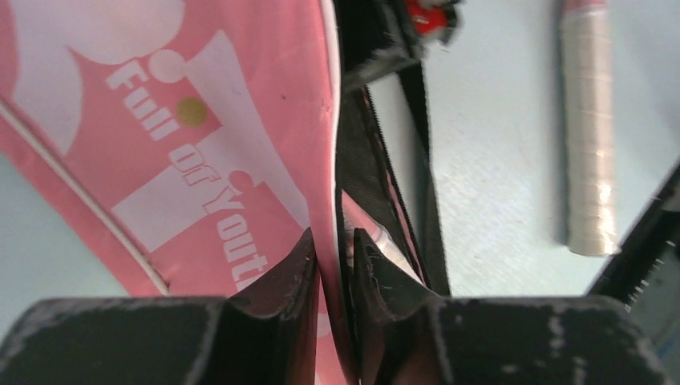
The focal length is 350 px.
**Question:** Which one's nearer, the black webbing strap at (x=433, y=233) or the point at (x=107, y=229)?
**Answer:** the point at (x=107, y=229)

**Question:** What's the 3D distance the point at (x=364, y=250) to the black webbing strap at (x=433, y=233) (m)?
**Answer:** approx. 0.12 meters

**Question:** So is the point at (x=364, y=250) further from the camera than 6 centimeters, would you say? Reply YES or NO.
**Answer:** YES

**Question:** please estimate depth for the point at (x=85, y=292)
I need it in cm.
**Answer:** approx. 18 centimeters

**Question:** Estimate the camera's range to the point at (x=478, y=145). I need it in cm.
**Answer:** approx. 23 centimeters

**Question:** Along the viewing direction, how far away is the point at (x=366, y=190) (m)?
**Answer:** approx. 0.21 meters

